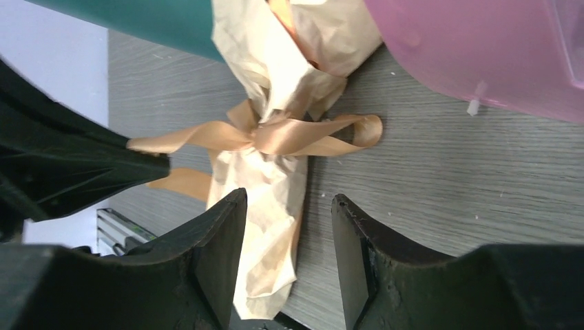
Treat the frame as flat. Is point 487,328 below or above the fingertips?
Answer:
below
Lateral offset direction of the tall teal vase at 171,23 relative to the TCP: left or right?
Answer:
left
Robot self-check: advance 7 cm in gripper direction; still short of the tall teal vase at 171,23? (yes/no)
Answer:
yes
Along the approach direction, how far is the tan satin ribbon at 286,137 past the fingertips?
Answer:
46 mm
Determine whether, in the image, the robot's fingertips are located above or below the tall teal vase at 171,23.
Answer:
below
